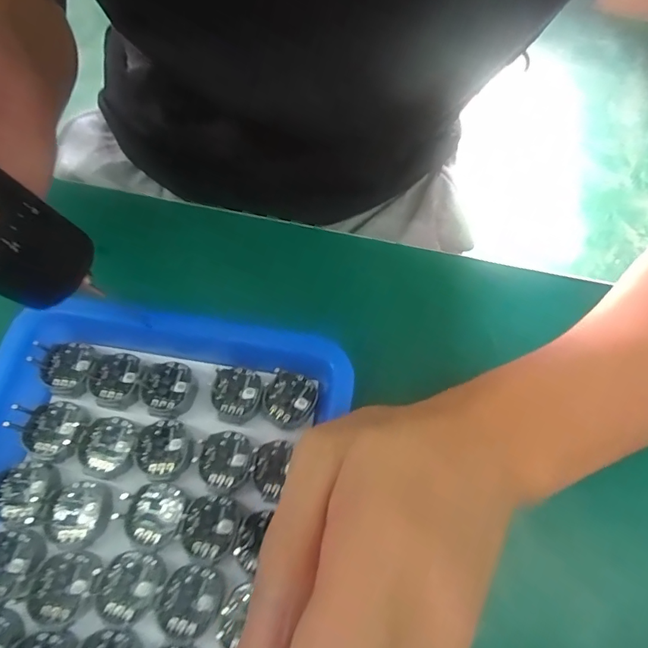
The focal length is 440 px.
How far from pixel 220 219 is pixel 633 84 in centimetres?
171.7

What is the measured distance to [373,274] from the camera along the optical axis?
303 mm

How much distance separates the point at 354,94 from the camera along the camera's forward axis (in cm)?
32.2

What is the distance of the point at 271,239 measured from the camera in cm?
30.5

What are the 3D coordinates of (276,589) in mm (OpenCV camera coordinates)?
(-14, 78, 129)

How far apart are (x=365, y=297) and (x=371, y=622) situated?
0.698 ft

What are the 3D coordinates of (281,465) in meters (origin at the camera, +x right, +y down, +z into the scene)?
(-0.020, 0.067, 0.207)

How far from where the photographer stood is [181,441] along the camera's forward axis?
0.210 m

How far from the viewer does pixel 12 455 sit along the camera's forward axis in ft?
0.671

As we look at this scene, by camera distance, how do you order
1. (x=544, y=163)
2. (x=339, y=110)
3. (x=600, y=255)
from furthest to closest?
(x=544, y=163), (x=600, y=255), (x=339, y=110)

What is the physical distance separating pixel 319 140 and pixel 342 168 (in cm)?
3.0

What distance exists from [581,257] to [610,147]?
0.412 m

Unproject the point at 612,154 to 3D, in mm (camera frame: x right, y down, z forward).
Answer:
(873, -512, 1331)

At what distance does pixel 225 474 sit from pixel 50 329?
11.9cm

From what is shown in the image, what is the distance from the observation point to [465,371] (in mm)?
262

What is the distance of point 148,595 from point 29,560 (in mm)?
54

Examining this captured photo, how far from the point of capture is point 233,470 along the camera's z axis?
0.206 m

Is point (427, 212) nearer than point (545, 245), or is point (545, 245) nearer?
point (427, 212)

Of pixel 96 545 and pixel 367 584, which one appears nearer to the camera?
pixel 367 584

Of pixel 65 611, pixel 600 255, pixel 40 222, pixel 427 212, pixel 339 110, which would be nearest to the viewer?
pixel 40 222

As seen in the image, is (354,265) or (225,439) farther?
(354,265)

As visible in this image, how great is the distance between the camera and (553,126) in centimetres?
142.4

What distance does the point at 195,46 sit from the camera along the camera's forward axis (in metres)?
0.284
